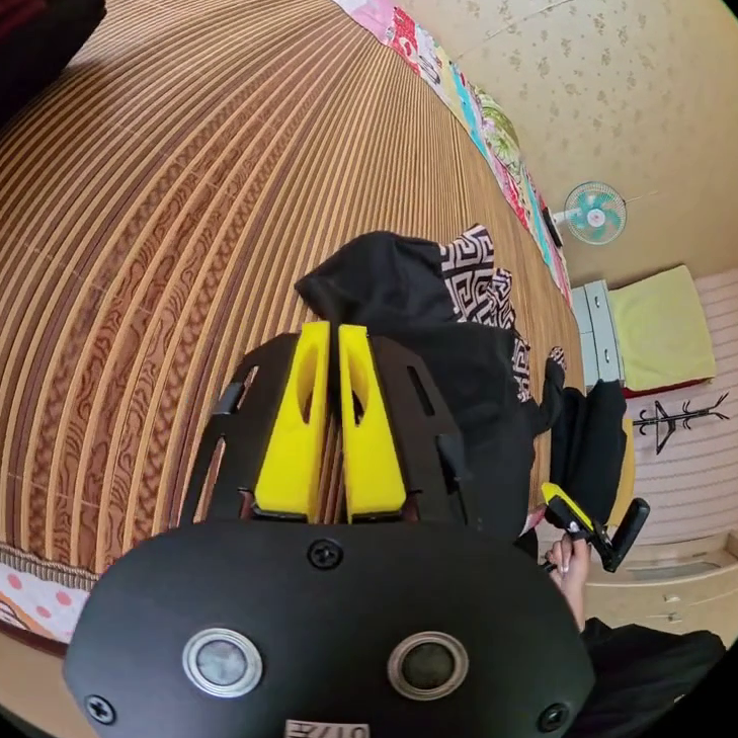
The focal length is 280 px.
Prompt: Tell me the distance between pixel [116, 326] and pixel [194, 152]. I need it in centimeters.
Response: It's about 11.8 cm.

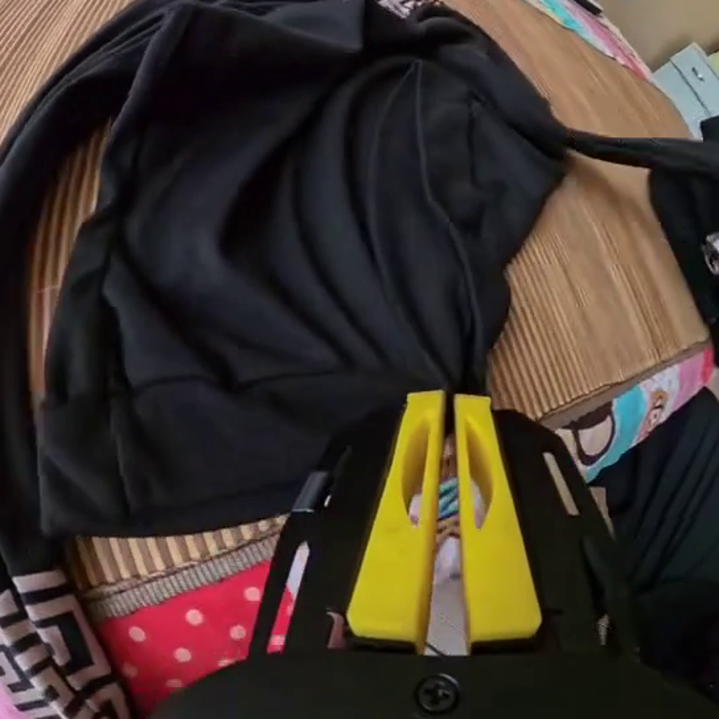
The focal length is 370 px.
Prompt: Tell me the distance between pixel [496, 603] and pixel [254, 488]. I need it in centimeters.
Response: It's about 11.9 cm.

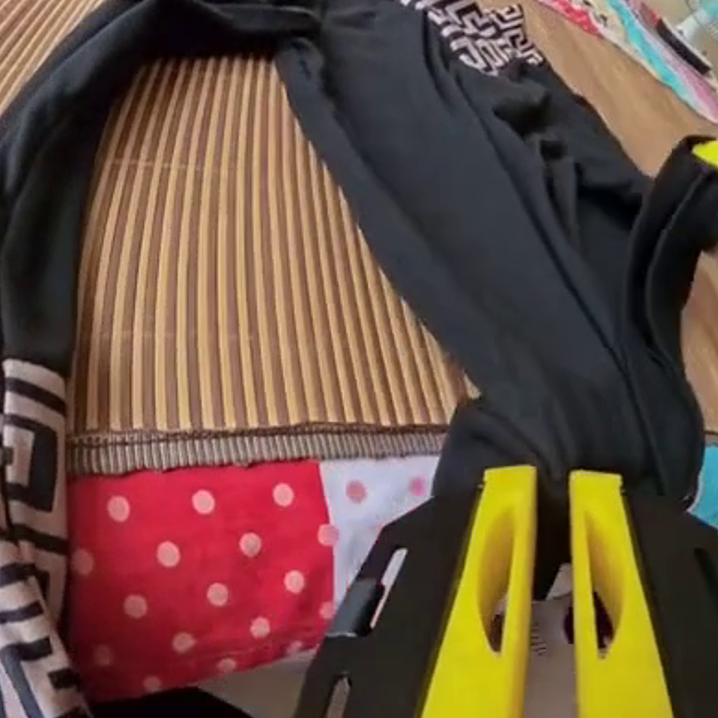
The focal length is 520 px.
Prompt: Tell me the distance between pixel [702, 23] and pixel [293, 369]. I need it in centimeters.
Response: It's about 171.6 cm.

